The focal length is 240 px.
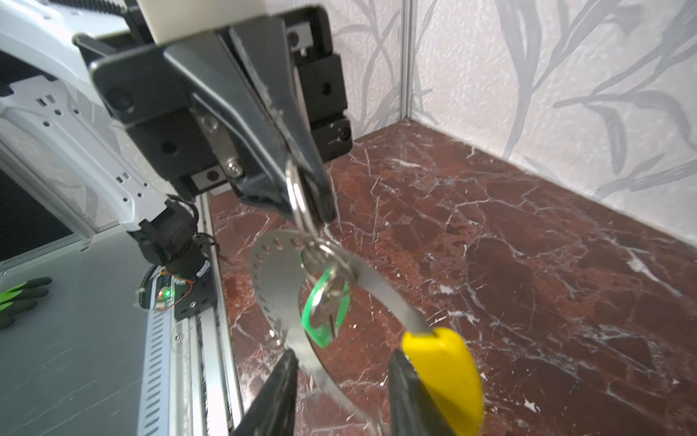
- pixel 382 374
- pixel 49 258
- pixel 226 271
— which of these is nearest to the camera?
pixel 382 374

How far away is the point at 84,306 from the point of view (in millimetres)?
479

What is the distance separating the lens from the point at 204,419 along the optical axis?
322 millimetres

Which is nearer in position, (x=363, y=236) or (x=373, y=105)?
(x=363, y=236)

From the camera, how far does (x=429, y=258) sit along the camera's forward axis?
0.447 m

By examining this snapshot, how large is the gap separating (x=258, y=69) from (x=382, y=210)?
1.602 feet

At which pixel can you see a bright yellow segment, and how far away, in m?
(447, 373), 0.080 m

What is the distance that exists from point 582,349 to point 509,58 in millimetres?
561

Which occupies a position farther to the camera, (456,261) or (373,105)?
(373,105)

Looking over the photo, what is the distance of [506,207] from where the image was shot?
1.656 ft

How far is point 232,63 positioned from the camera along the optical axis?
0.082 metres

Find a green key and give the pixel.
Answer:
[324,313]

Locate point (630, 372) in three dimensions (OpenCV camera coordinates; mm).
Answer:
(348, 170, 293)

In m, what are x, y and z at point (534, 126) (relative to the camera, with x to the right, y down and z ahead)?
(0.452, -0.202, 0.568)

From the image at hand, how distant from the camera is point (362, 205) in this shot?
1.890ft

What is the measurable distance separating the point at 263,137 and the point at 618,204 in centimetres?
70.6

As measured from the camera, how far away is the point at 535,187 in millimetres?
533

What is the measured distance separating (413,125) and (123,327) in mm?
884

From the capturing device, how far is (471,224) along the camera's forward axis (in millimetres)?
488
